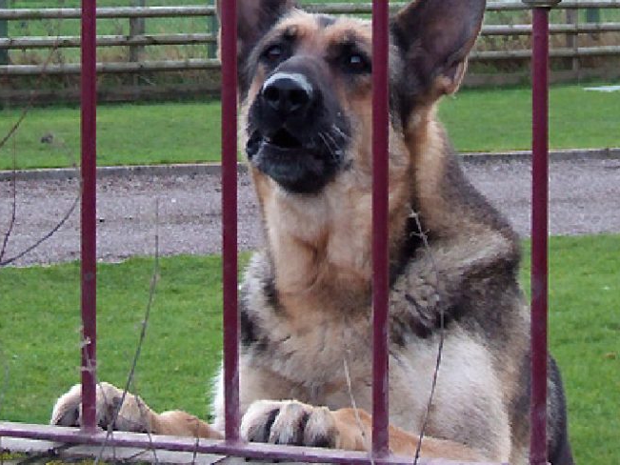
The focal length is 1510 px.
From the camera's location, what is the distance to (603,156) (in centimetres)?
1446

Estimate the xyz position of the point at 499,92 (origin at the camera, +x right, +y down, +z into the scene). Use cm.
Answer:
(239, -176, 1921)

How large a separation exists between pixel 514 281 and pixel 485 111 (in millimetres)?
13268

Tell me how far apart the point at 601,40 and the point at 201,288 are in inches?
522

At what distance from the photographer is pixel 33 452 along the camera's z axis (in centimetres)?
298

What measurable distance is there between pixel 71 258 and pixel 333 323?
5.62 meters

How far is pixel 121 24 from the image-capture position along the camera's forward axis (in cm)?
1902

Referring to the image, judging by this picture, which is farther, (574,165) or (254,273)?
(574,165)

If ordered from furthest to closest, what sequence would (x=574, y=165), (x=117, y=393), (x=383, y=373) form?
(x=574, y=165) > (x=117, y=393) > (x=383, y=373)

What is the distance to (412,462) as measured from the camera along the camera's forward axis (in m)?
2.79

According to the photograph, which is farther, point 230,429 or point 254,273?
point 254,273

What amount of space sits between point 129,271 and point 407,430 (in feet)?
17.8

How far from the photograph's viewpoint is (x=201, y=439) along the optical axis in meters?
3.07

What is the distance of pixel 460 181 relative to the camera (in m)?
4.52

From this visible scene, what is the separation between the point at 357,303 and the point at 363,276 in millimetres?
99

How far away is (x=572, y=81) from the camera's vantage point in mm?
20337

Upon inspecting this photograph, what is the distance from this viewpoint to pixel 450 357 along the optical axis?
3966 millimetres

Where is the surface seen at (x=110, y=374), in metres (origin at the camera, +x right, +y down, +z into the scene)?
(-0.87, 0.62, 6.58)

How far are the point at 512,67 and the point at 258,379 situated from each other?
53.1 feet

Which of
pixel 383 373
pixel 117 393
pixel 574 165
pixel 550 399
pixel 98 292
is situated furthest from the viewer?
pixel 574 165

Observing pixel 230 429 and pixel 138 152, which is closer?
pixel 230 429

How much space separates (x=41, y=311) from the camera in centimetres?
801

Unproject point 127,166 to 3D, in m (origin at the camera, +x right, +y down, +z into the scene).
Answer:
(-1.62, -0.59, 13.33)
